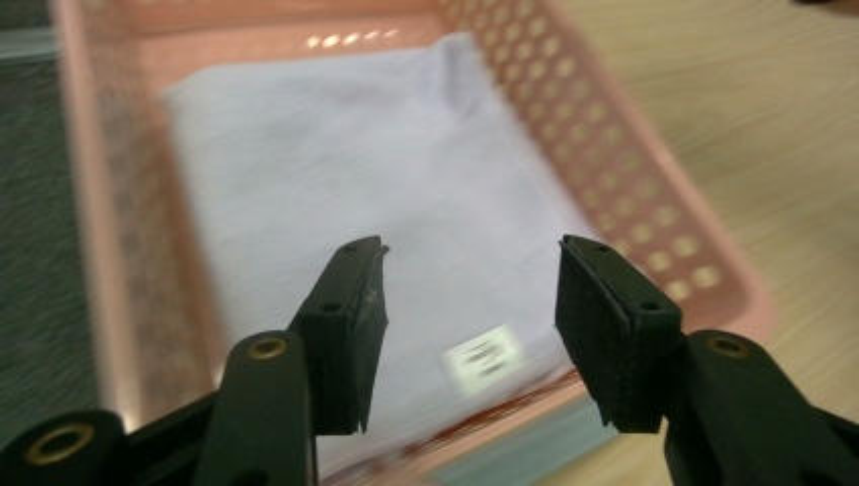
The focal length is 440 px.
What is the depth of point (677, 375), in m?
0.07
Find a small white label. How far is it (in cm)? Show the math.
Location: (485, 359)
Edges: (451, 377), (517, 345)
Size in pixels = √((517 − 451)² + (377 − 345)²) = 73 px
True size ≈ 3.4 cm
Distance from the camera = focal length × true size / size in pixels = 440 × 3.4 / 73 = 20.5 cm
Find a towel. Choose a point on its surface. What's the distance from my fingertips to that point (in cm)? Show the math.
Where the fingertips would meet: at (467, 272), depth ≈ 11.4 cm
Towel: at (341, 148), depth ≈ 22.1 cm
Forward = object depth − fingertip depth = 22.1 − 11.4 = 10.7 cm
Right of the fingertips ≈ -5.4 cm
Down from the fingertips ≈ -5.5 cm
Total distance = √(forward² + right² + down²) = √(10.7² + (-5.4)² + (-5.5)²) = 13.2 cm
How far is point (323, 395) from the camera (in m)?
0.07
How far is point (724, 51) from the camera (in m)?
0.40
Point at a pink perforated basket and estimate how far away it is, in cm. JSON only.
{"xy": [138, 43], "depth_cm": 25.5}
